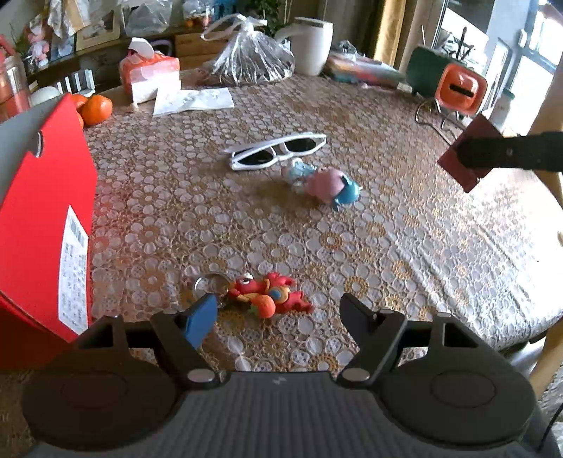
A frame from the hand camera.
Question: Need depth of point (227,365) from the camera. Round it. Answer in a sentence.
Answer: In camera coordinates, point (227,365) has a depth of 15 cm.

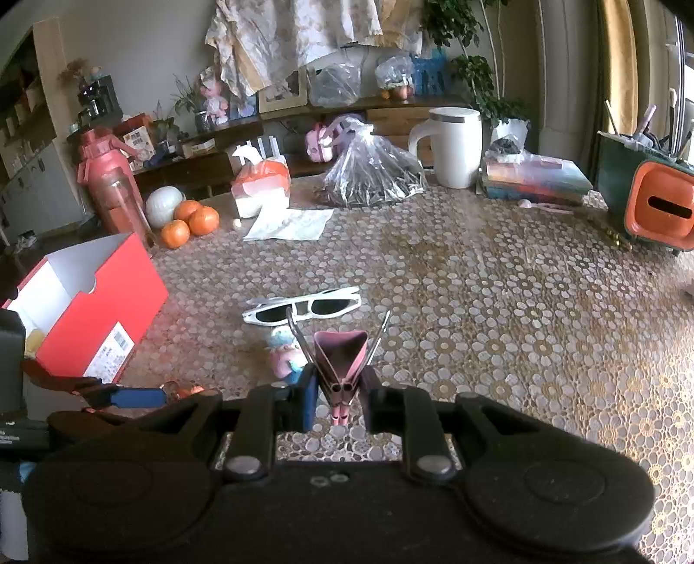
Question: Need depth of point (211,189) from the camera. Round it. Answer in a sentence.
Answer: In camera coordinates, point (211,189) has a depth of 195 cm.

